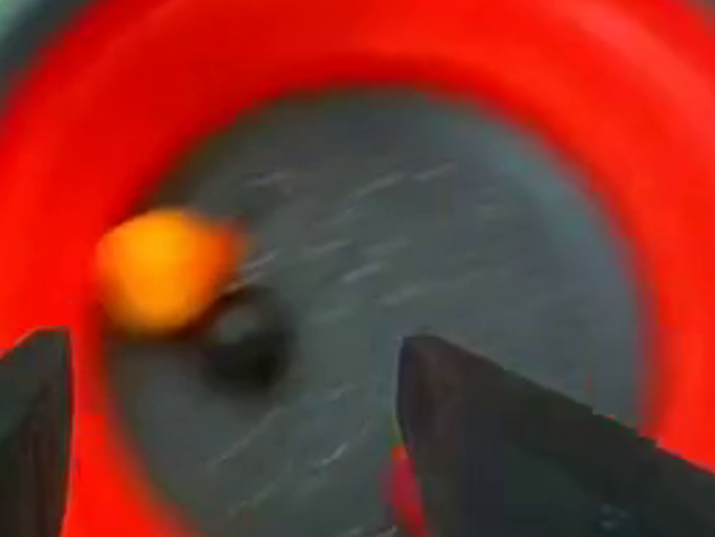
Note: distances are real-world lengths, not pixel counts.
Tell me how far it is between the spot at pixel (285,218) and the spot at pixel (630,293). -> 0.087 m
How far away from the viewer does the spot at pixel (321,154) sit? -> 0.252 m
Range to the spot at pixel (285,218)? -> 0.248 m
Now find how far the spot at pixel (62,51) is from the spot at pixel (321,154). -> 0.080 m
dist the spot at pixel (210,265) to the spot at pixel (485,57)? -> 0.086 m
